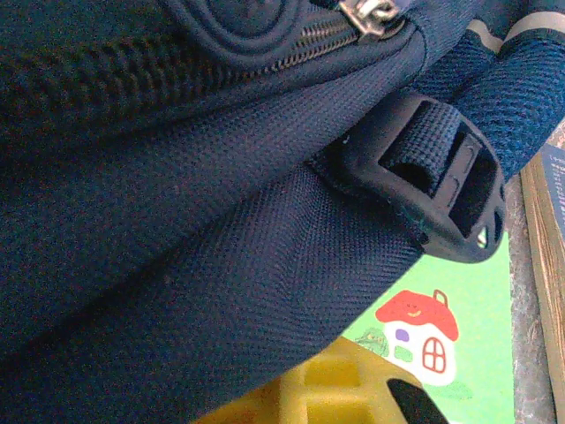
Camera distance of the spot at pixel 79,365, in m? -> It's roughly 0.05 m from the lens.
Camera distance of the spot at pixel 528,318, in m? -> It's roughly 0.17 m from the lens.
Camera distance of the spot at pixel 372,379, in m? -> It's roughly 0.06 m from the lens.
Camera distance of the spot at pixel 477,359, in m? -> It's roughly 0.14 m from the lens.
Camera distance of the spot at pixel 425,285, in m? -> It's roughly 0.15 m from the lens.
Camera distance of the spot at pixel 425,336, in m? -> It's roughly 0.14 m from the lens.
